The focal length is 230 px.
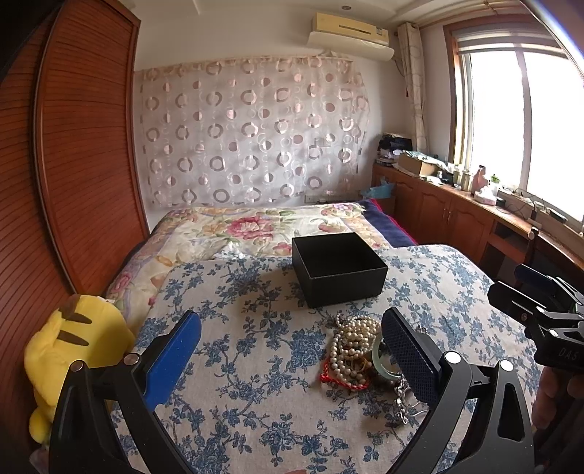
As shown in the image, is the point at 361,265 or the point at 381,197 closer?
the point at 361,265

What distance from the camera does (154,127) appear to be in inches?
63.78

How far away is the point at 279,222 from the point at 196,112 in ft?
4.632

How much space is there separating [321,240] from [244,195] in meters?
1.872

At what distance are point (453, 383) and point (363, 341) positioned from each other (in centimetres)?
22.8

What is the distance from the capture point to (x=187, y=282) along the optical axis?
38.1 cm

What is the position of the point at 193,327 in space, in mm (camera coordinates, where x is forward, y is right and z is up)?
(97, -48, -39)

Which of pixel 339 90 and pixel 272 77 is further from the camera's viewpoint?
pixel 339 90

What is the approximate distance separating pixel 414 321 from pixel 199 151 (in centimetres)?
213.6

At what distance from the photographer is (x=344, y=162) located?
212.3 cm

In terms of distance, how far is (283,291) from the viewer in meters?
0.363

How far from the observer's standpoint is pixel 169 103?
1.543 metres

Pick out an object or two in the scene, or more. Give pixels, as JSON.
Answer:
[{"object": "tangled pearl strands", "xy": [352, 343]}]

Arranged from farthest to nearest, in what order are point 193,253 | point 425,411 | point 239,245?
1. point 239,245
2. point 193,253
3. point 425,411

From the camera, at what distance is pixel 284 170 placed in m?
2.095

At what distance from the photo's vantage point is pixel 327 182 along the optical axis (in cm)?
220.4

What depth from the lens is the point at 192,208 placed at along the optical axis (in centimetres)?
136.8

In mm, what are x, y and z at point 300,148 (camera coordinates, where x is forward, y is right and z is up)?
(2019, 88, 966)
